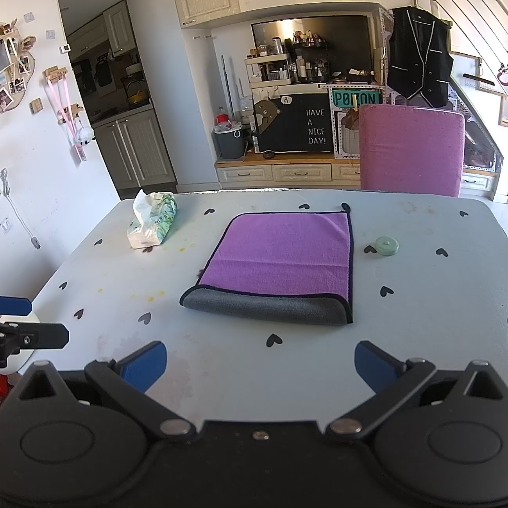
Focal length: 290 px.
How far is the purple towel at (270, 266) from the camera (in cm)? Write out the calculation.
True span ≈ 29.4 cm
Opposite edges: (206, 266), (351, 267)
Span in pixels = √((351 − 206)² + (267 − 266)²) = 145 px
Depth = focal length × true span ÷ span in pixels = 290 × 29.4 ÷ 145 = 58.8 cm
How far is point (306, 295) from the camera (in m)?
0.491
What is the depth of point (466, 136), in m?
1.625
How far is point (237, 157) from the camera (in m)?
2.392
